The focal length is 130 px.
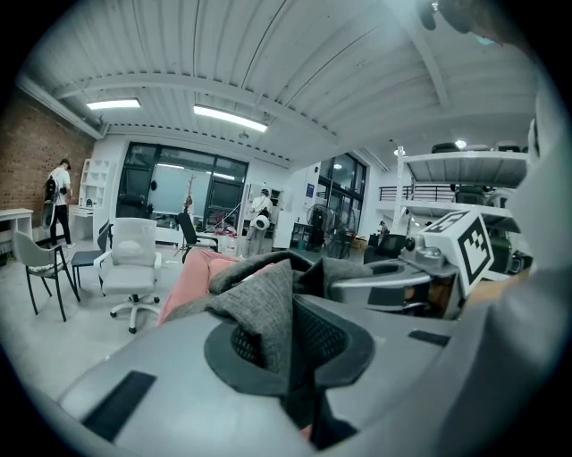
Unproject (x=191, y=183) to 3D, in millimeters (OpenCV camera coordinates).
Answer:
(-1997, -960, 2465)

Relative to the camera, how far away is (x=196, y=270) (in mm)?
592

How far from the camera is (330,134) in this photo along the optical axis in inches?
88.31

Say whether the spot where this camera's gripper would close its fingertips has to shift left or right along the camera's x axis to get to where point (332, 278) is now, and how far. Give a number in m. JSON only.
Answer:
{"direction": "right", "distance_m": 0.044}

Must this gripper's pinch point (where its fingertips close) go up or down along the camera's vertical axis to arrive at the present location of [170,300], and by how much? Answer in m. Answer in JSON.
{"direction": "down", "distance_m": 0.263}

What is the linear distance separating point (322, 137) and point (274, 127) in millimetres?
1012

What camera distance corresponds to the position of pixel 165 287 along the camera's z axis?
55.92 inches

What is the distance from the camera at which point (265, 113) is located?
6.528 feet

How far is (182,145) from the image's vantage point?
2761mm

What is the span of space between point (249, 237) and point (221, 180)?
1.962 meters

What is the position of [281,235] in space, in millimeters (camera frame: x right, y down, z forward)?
(-125, 192, 3737)

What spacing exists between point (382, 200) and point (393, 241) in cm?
755.5

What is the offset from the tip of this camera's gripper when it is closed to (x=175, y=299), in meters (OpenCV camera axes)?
(-0.492, 0.261, 0.347)

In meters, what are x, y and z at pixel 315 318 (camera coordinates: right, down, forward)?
(0.020, 0.062, 0.081)

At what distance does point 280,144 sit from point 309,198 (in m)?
2.112

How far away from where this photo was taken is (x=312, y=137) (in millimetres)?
2529

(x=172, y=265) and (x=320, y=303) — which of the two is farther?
(x=172, y=265)

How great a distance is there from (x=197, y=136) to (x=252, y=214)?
2588mm

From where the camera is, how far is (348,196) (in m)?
5.959

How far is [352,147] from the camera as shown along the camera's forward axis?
2267 mm

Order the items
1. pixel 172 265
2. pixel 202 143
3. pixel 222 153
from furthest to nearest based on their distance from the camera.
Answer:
pixel 222 153, pixel 202 143, pixel 172 265

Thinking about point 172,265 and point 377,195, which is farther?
point 377,195

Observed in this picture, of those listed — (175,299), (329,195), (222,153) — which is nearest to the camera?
(175,299)

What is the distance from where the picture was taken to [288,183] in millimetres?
4184

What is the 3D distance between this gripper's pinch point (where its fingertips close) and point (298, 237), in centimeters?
436.1

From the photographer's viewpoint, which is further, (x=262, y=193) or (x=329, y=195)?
(x=329, y=195)

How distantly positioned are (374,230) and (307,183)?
195.71 inches
